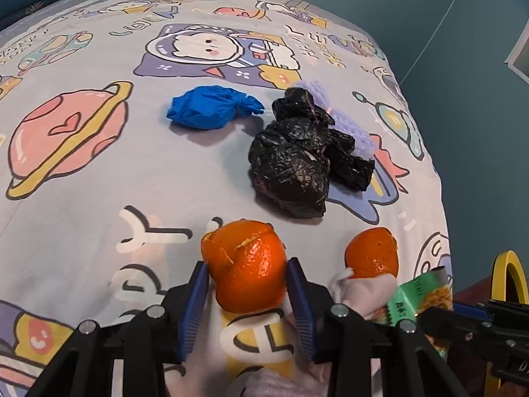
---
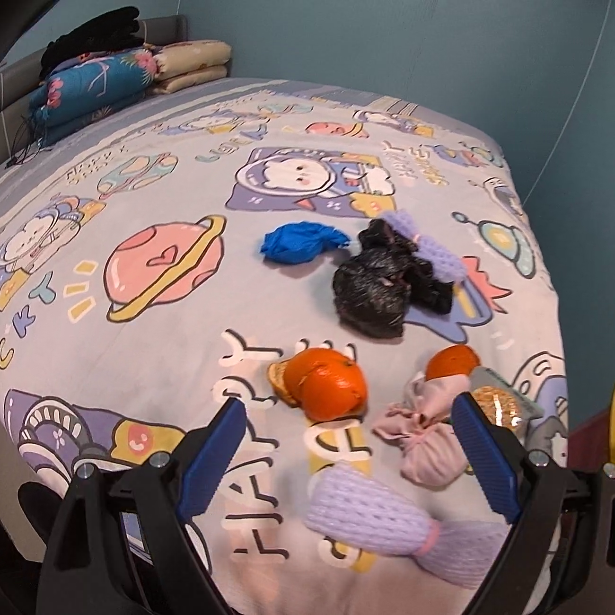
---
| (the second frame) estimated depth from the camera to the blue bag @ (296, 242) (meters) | 0.273 |
